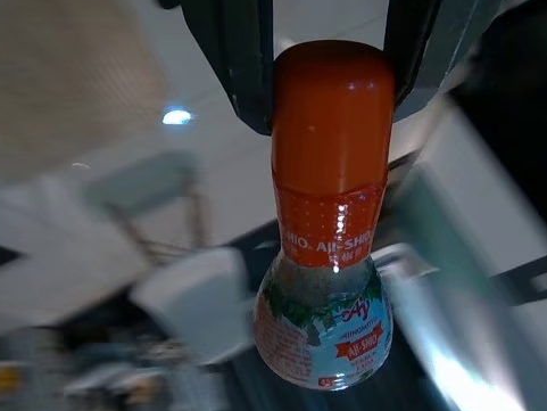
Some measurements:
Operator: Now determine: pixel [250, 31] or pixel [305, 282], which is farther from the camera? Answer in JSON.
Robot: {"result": "pixel [305, 282]"}
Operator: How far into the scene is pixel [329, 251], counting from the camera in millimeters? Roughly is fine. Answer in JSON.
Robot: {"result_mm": 102}
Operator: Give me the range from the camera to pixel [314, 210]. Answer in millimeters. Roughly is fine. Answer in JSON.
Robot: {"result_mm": 96}
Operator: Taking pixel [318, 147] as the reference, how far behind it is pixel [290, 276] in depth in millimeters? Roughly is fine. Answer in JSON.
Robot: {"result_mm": 21}
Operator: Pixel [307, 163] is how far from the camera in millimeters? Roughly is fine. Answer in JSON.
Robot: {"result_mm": 91}
